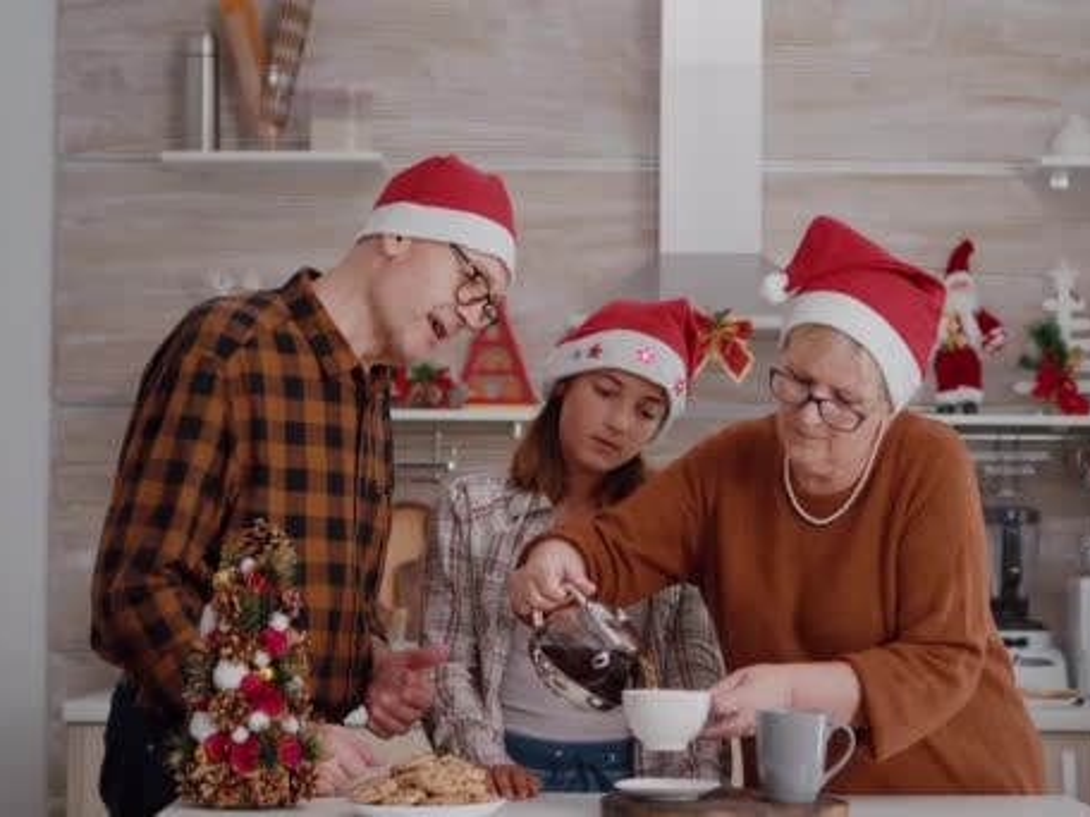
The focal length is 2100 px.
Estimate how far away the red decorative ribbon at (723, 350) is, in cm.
444.1
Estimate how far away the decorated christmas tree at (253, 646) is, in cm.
208.4
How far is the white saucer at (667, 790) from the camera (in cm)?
205.9
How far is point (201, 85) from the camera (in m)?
4.727
